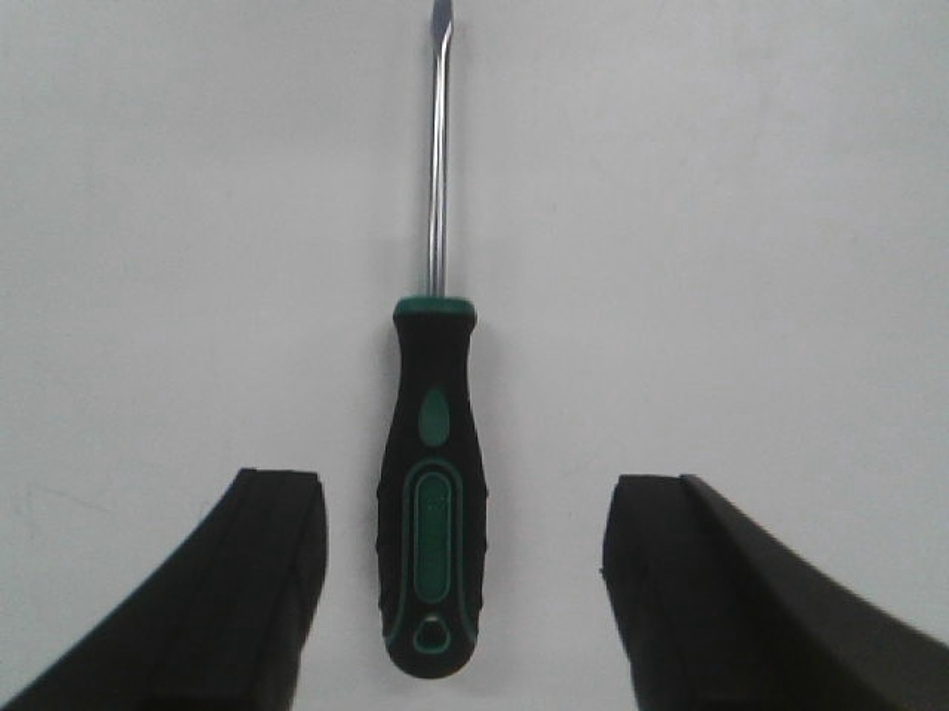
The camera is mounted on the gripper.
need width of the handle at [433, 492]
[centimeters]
About 3.2 cm
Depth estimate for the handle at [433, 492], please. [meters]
About 0.222 m
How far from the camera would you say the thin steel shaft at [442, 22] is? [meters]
About 0.242 m
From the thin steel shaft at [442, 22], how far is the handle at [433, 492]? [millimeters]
About 151 mm
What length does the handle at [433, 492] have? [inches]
About 4.4 in
